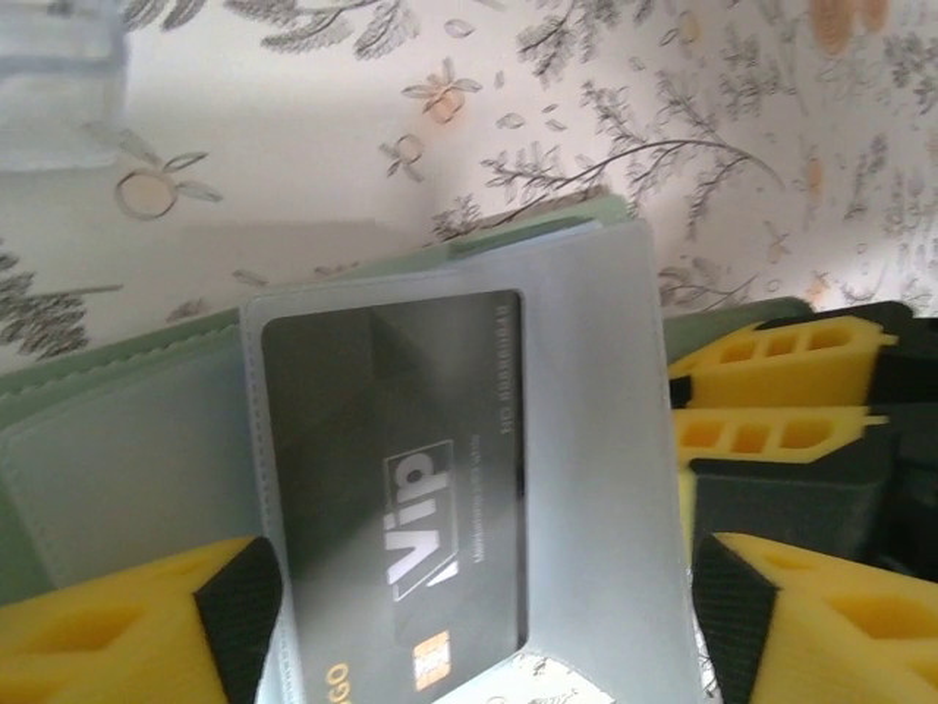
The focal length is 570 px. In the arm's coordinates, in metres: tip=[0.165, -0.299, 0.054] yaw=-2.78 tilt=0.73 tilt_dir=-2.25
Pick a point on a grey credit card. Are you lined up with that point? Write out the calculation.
Grey credit card: pixel (396, 399)
Spot straight below the gripper: (393, 507)
Error right in the image ≈ 0.001 m
Error up in the image ≈ 0.023 m
Image right, in the arm's axes = (cos(yaw), sin(yaw)) = (cos(-2.78), sin(-2.78)) = (-0.935, -0.354)
Image up, in the arm's axes = (-sin(yaw), cos(yaw)) = (0.354, -0.935)
Move = error right × image right + error up × image up = 0.001 × (-0.935, -0.354) + 0.023 × (0.354, -0.935) = (0.007, -0.022) m
Target = tip + move = (0.165, -0.299) + (0.007, -0.022) = (0.172, -0.321) m
Length of the move = √(0.007² + (-0.022)²) = 0.023 m
Lined up (within 0.02 m)? 0.023 ≥ 0.02, so no
